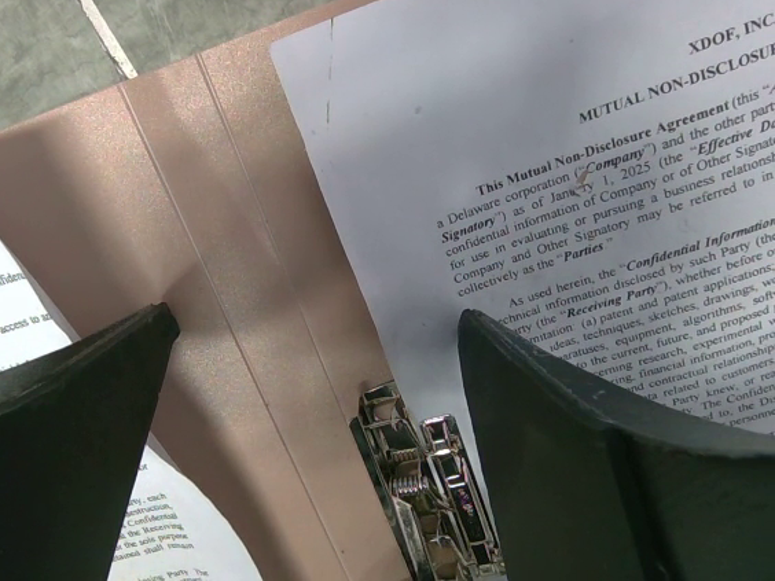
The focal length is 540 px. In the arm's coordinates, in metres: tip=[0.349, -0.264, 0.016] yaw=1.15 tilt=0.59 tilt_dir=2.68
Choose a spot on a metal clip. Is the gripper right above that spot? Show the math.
Metal clip: at (419, 464)
Going straight down, the gripper lands at: (312, 315)
Error right in the picture: about 0.032 m
Error up in the picture: about -0.050 m
Picture right, in the arm's axes = (cos(yaw), sin(yaw)) = (cos(1.15), sin(1.15)) = (0.408, 0.913)
Picture up, in the arm's axes = (-sin(yaw), cos(yaw)) = (-0.913, 0.408)
Move = error right * picture right + error up * picture up = 0.032 * (0.408, 0.913) + (-0.050) * (-0.913, 0.408) = (0.059, 0.009) m
Goal = tip + move = (0.349, -0.264) + (0.059, 0.009) = (0.408, -0.255) m
Length of the move = sqrt(0.059^2 + 0.009^2) = 0.060 m
Lined up (within 0.02 m)? 0.060 >= 0.02, so no
